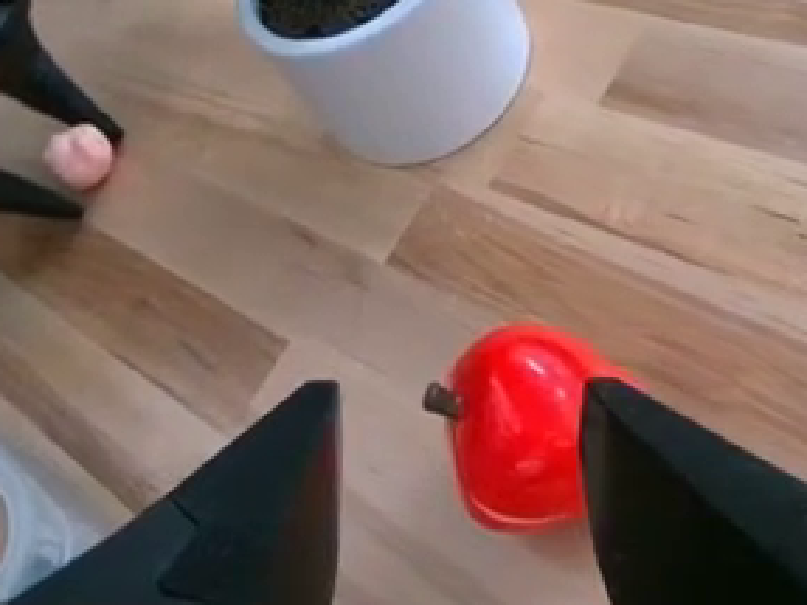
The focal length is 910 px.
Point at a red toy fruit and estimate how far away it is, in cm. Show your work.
Location: (510, 400)
Edge pixels: (483, 522), (543, 328)
Size in the image = √((543 − 483)² + (522 − 328)²) = 203 px
Actual size ≈ 5.7 cm
Distance = focal length × actual size / size in the image = 910 × 5.7 / 203 = 25.6 cm
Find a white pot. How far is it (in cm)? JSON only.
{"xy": [409, 80], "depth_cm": 32.8}
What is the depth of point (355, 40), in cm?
31.0
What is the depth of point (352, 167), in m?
0.389
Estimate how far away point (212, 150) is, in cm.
43.4
